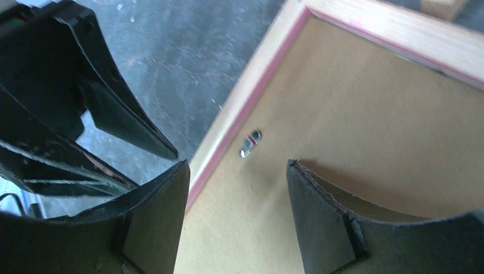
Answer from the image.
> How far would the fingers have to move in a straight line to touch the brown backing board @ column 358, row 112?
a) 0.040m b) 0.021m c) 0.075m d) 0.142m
c
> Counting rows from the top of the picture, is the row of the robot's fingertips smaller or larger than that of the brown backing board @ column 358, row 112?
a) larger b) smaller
a
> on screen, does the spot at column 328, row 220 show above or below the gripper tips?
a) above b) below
b
